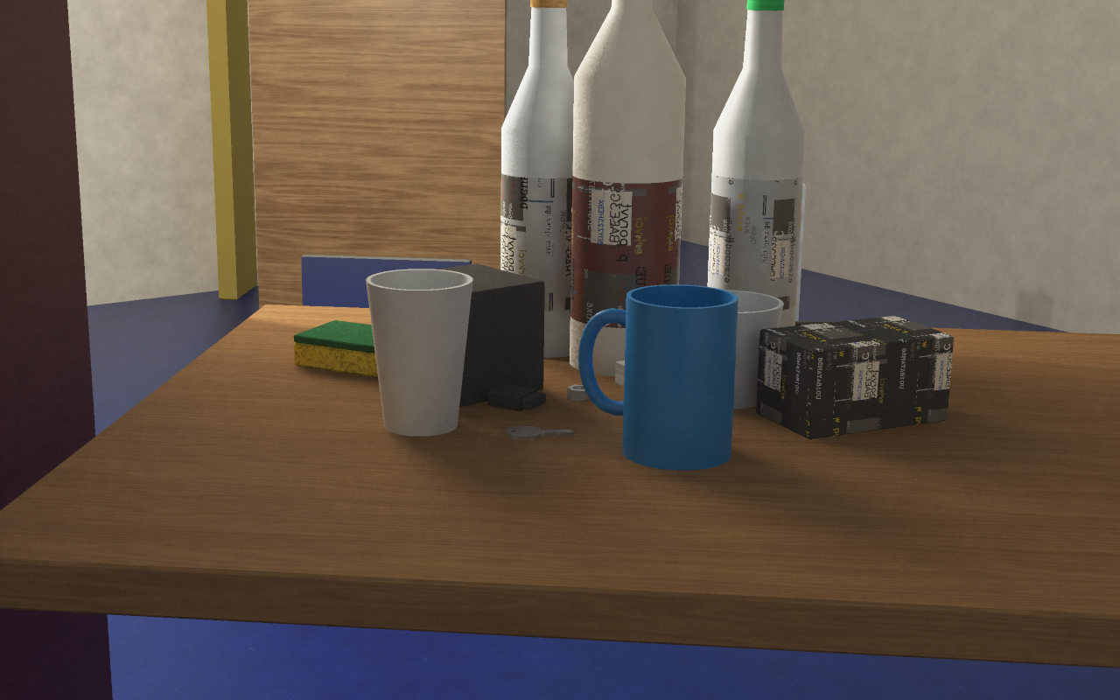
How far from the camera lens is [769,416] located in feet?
3.601

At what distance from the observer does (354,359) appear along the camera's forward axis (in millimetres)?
1197

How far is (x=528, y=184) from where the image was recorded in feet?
4.032

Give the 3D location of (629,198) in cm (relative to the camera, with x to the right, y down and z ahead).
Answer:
(5.4, -11.7, 117.1)

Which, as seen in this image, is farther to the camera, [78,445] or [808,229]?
[808,229]

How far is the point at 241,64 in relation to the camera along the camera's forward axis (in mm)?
4269

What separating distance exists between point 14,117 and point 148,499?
52.4 cm

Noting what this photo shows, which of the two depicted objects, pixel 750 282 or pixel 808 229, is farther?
pixel 808 229

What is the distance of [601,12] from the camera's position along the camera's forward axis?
5.030 m

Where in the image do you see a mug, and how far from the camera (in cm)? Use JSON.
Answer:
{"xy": [672, 374], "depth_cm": 97.2}

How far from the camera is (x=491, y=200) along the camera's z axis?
366.7 cm

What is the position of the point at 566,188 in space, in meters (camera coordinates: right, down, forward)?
(0.005, -0.131, 1.231)

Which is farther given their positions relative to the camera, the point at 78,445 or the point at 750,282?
the point at 78,445

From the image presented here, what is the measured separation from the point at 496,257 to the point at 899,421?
2.660 metres

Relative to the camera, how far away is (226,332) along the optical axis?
394.2 cm

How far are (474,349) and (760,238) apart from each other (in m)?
0.277

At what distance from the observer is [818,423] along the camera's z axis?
1054 millimetres

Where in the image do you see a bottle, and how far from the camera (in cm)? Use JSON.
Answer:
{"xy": [759, 172], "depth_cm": 123.2}

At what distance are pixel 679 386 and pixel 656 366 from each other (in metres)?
0.019
